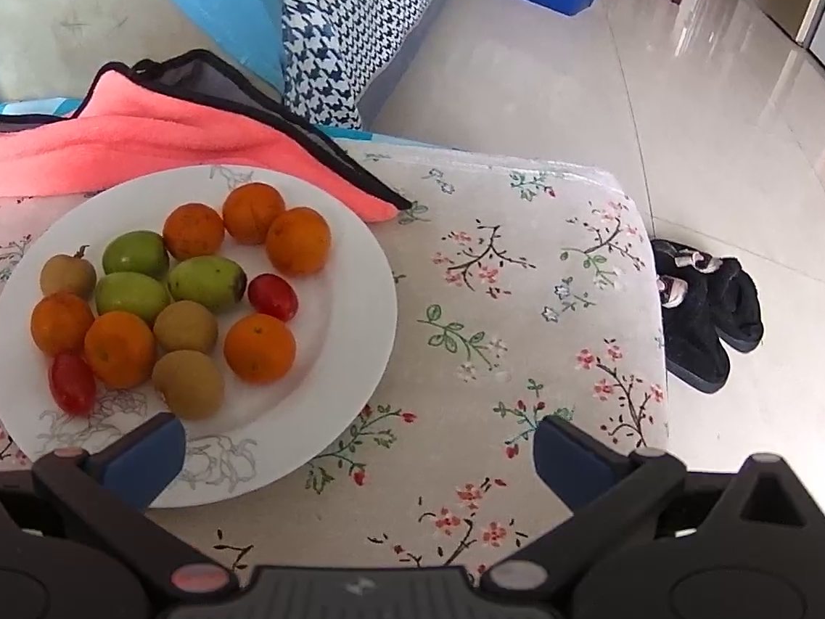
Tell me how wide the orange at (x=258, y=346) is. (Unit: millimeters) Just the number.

30

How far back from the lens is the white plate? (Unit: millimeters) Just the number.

210

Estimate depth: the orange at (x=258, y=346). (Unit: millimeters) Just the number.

218

